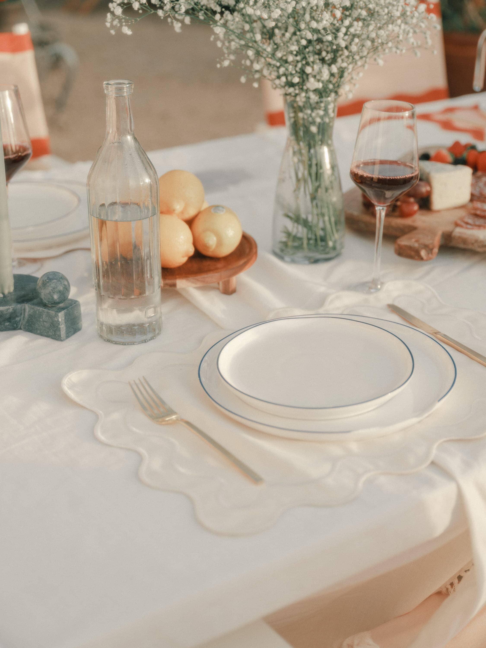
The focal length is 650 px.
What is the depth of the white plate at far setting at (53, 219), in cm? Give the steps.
Opposite edges: (9, 218), (88, 218)
True size ≈ 14.6 cm
Size in the image = 88 − 9 = 79 px
Depth = focal length × true size / size in the image = 650 × 14.6 / 79 = 120.1 cm
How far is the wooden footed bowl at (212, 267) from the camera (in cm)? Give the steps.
Opposite edges: (161, 286), (257, 249)
True size ≈ 15.5 cm
Size in the image = √((257 − 161)² + (286 − 249)²) = 103 px
Depth = focal length × true size / size in the image = 650 × 15.5 / 103 = 97.8 cm
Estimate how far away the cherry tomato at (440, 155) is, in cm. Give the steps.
Opposite edges: (430, 156), (453, 160)
True size ≈ 4.6 cm
Size in the image = √((453 − 430)² + (160 − 156)²) = 23 px
Depth = focal length × true size / size in the image = 650 × 4.6 / 23 = 130.0 cm
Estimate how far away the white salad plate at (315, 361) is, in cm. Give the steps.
Opposite edges: (217, 367), (413, 367)
True size ≈ 22.5 cm
Size in the image = 413 − 217 = 196 px
Depth = focal length × true size / size in the image = 650 × 22.5 / 196 = 74.6 cm
